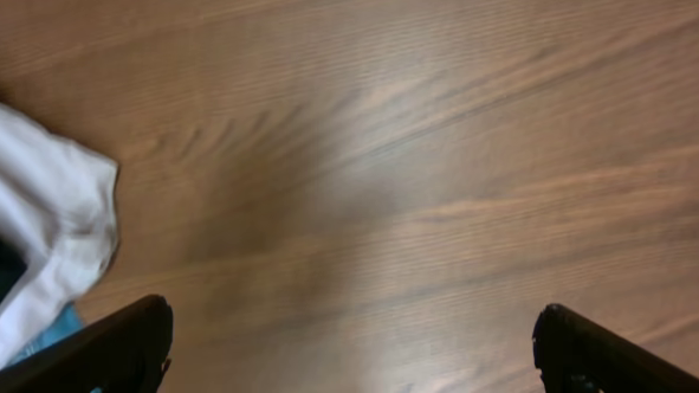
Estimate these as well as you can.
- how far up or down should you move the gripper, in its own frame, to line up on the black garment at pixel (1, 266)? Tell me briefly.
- You'd move 8.9 centimetres down.
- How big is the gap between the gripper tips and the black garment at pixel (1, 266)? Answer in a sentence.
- Measured from the fingertips, the black garment at pixel (1, 266) is 28.1 centimetres away.
